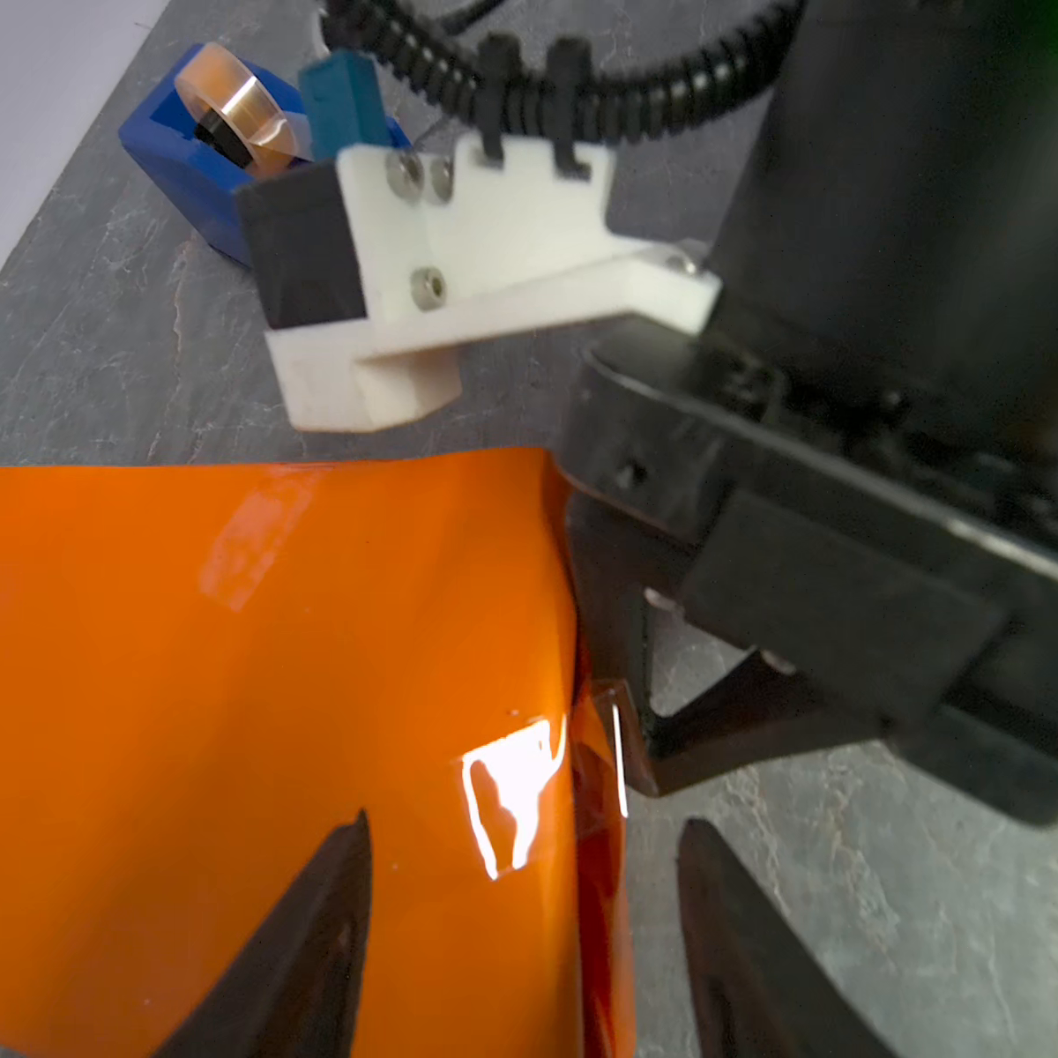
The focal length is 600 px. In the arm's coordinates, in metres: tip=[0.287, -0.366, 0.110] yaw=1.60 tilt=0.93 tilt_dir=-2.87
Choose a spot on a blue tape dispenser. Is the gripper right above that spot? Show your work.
Blue tape dispenser: pixel (193, 175)
Going straight down, the gripper lands at: (532, 857)
Error right in the image ≈ -0.141 m
Error up in the image ≈ 0.233 m
Image right, in the arm's axes = (cos(yaw), sin(yaw)) = (cos(1.60), sin(1.60)) = (-0.029, 1.000)
Image up, in the arm's axes = (-sin(yaw), cos(yaw)) = (-1.000, -0.029)
Move = error right * image right + error up * image up = -0.141 * (-0.029, 1.000) + 0.233 * (-1.000, -0.029) = (-0.229, -0.148) m
New position = tip + move = (0.287, -0.366) + (-0.229, -0.148) = (0.058, -0.514) m
Distance to move = sqrt((-0.229)^2 + (-0.148)^2) = 0.273 m
Lined up (within 0.02 m)? 0.273 >= 0.02, so no
